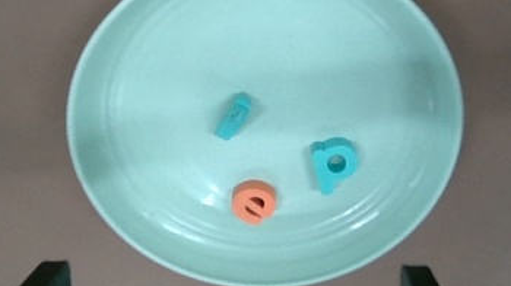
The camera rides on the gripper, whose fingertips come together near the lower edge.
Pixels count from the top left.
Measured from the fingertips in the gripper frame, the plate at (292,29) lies 0.019 meters right, 0.067 meters up and 0.131 meters forward.
